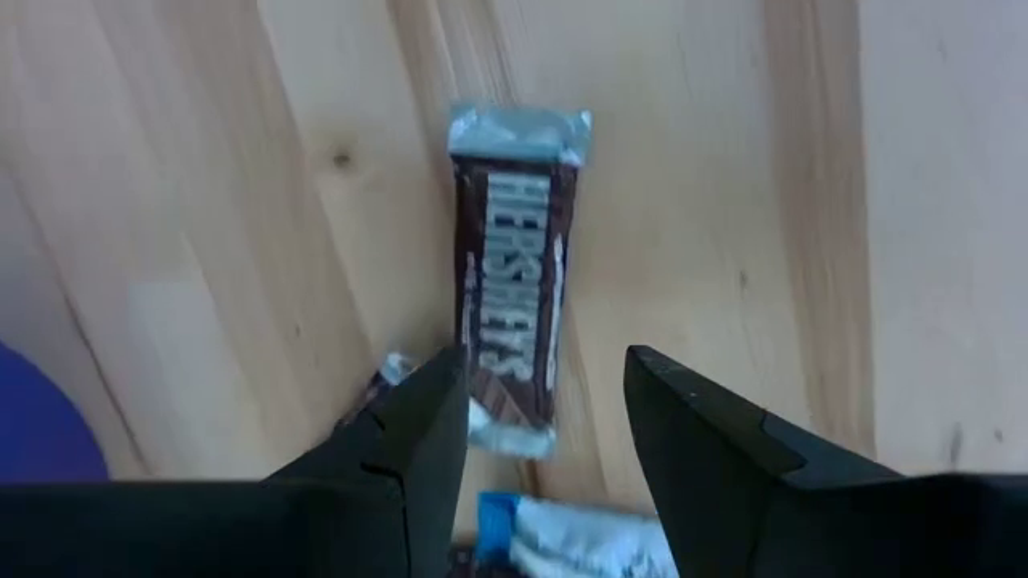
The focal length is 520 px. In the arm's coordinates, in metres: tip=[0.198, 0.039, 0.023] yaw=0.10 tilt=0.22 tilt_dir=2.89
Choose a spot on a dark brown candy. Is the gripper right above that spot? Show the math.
Dark brown candy: pixel (513, 275)
Spot straight below the gripper: (573, 325)
Error right in the image ≈ -0.014 m
Error up in the image ≈ 0.015 m
Image right, in the arm's axes = (cos(yaw), sin(yaw)) = (cos(0.10), sin(0.10)) = (0.995, 0.100)
Image up, in the arm's axes = (-sin(yaw), cos(yaw)) = (-0.100, 0.995)
Move = error right × image right + error up × image up = -0.014 × (0.995, 0.100) + 0.015 × (-0.100, 0.995) = (-0.015, 0.014) m
New position = tip + move = (0.198, 0.039) + (-0.015, 0.014) = (0.183, 0.053) m
Distance to move = √((-0.015)² + 0.014²) = 0.021 m
Lined up (within 0.02 m)? 0.021 ≥ 0.02, so no
